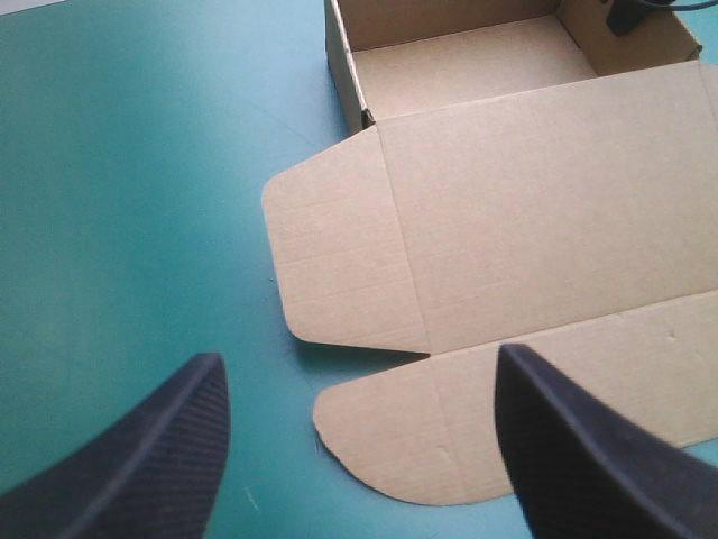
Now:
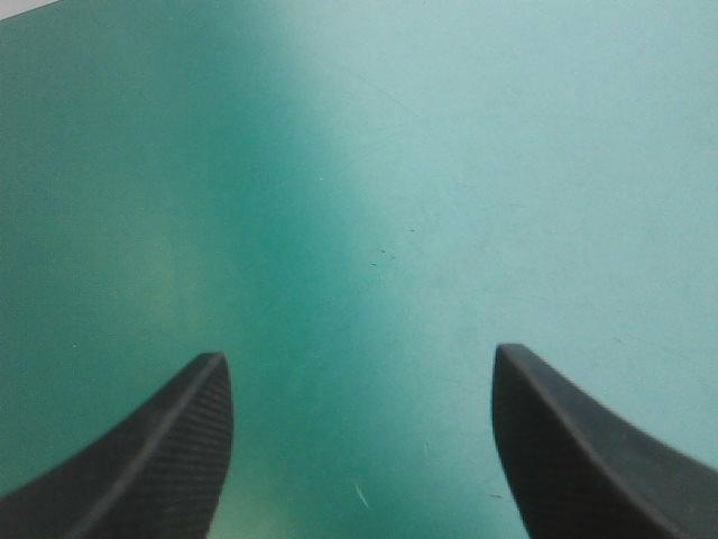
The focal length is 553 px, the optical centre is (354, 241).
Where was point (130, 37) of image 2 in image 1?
[31, 64]
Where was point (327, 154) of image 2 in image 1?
[227, 179]
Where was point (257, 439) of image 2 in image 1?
hidden
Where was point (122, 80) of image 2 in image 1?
[20, 104]
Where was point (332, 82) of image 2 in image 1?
[234, 114]
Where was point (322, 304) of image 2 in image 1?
[218, 319]
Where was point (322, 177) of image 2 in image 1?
[222, 201]
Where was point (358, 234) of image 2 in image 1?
[255, 253]
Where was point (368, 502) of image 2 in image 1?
[258, 505]
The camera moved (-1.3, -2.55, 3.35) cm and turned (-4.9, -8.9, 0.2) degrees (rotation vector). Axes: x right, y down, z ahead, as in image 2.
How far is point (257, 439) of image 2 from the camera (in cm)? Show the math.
In image 1: hidden, so can't triangulate
Depth by eye ≈ 39.7 cm
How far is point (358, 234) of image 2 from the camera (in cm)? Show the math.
In image 1: (255, 253)
Lens distortion: small
With the camera's turn undone = (255, 253) rotated by (4.9, 8.9, -0.2) degrees = (342, 206)
Shift in y = 206 - 234 = -28 px
Pixels from centre = 206 - 241 = -35 px
Depth = (focal length × move down - pixels from centre × move ahead) / shift = (553 × (-2.55) - (-35) × 3.35) / (-28) = (-1410.15 - (-117.25)) / (-28) = -1292.9 / (-28) = 46.2 cm
